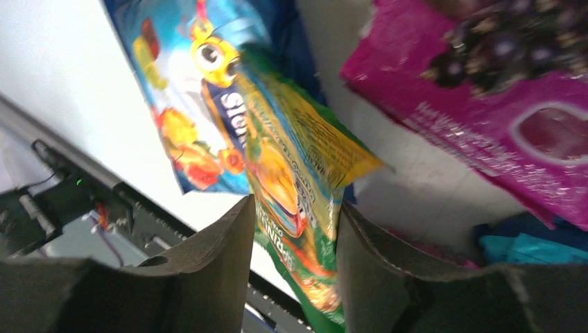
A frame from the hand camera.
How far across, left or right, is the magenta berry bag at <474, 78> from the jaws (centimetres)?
It comes to 7.2 centimetres right.
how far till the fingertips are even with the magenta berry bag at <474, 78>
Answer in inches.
Estimated 0.8 inches.
